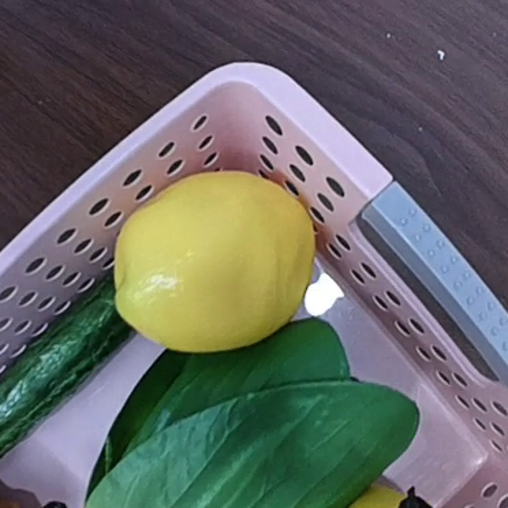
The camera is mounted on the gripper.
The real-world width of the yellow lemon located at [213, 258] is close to 7.1 cm.
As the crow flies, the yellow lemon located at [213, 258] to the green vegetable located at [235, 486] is 7.4 cm.
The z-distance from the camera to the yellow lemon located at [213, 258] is 14.5 cm.
